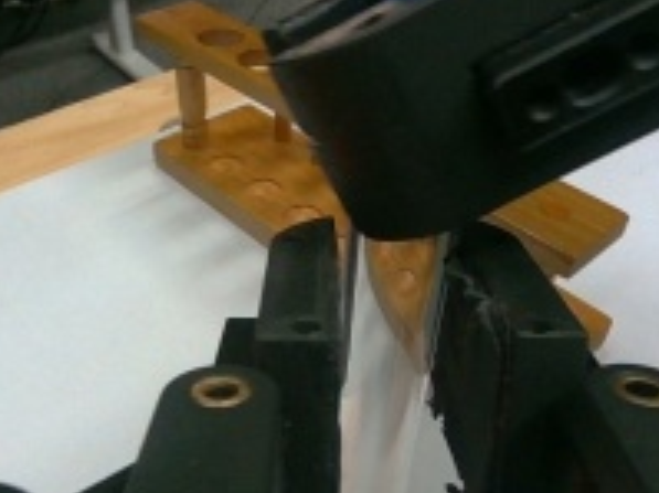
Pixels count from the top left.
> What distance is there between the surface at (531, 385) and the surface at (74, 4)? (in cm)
232.8 cm
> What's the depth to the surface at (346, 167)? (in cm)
7.8 cm
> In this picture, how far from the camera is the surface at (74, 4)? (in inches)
84.2 in
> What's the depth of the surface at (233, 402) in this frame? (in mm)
69 mm
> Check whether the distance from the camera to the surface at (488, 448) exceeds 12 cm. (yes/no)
no
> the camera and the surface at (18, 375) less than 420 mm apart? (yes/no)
yes
